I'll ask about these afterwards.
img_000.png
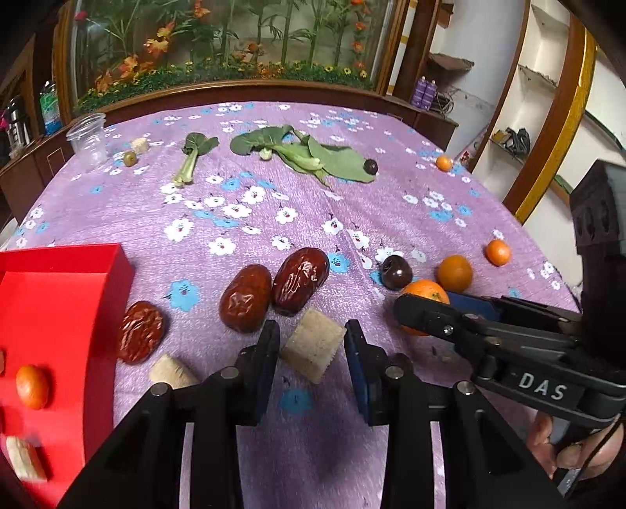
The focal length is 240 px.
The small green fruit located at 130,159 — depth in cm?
25.4 cm
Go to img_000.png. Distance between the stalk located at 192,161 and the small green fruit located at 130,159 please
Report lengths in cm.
11.3 cm
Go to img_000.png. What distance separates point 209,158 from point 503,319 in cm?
36.4 cm
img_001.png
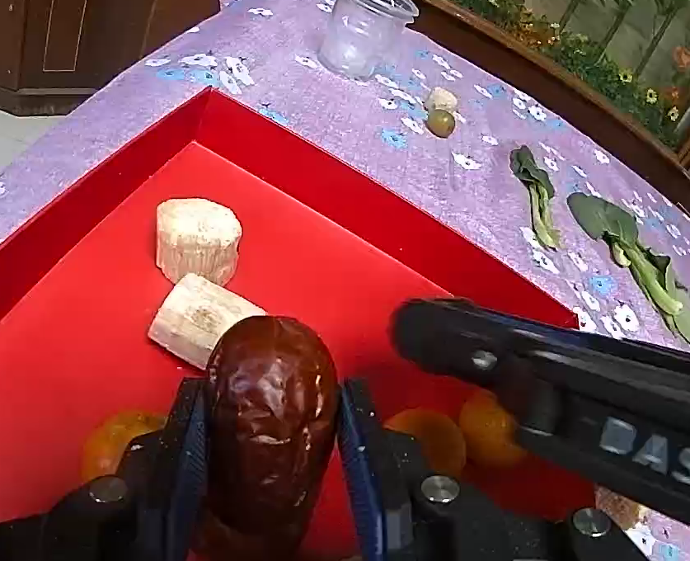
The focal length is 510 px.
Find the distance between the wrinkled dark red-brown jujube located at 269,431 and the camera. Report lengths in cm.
10.3 cm
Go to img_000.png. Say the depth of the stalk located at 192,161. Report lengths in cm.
26.7 cm
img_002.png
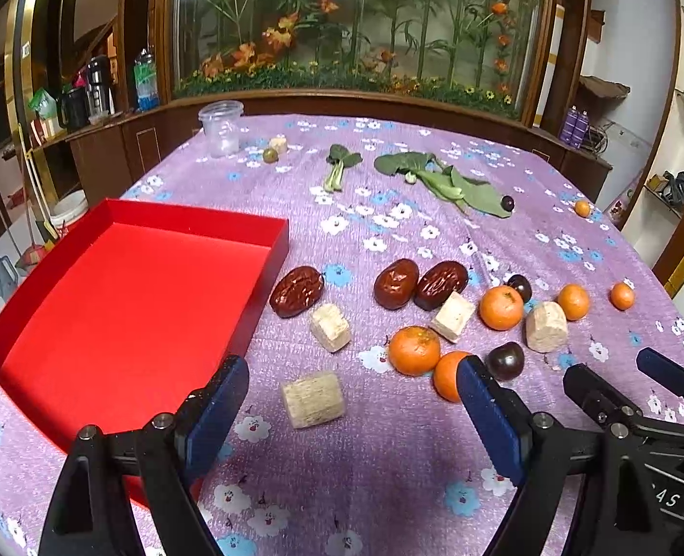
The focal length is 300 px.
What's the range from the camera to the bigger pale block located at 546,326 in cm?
18.2 cm
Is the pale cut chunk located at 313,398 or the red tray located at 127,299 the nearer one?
the pale cut chunk
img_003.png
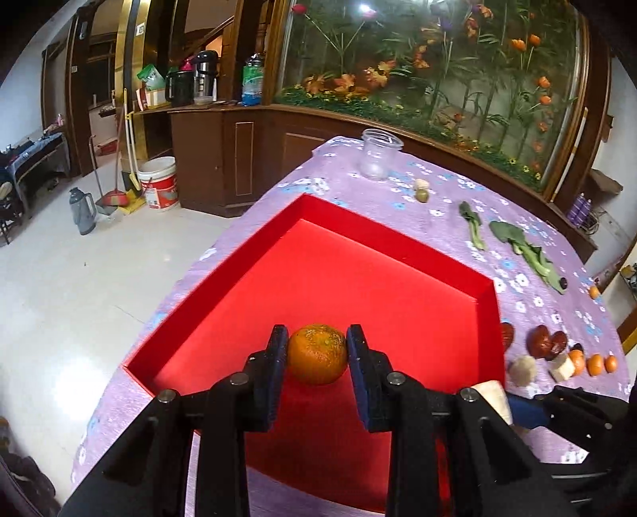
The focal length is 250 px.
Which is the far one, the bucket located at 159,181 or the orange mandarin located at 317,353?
the bucket
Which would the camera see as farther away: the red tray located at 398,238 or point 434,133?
point 434,133
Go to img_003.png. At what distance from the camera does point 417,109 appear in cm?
104.1 cm
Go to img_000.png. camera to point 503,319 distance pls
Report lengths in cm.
12.0 cm
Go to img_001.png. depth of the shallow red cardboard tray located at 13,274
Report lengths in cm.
13.5 cm
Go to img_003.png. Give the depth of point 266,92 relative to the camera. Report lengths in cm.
109.3 cm
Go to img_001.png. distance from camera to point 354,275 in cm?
24.6 cm
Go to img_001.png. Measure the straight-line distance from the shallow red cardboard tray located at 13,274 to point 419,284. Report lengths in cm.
19.4 cm
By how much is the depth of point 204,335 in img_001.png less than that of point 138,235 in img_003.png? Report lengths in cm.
116.2 cm
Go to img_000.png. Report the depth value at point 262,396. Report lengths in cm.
7.6 cm
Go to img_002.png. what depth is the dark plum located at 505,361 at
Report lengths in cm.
17.4 cm
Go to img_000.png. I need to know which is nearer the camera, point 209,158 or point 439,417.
point 439,417
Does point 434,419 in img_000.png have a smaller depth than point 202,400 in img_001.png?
yes
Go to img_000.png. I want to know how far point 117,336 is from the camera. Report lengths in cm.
10.7 cm
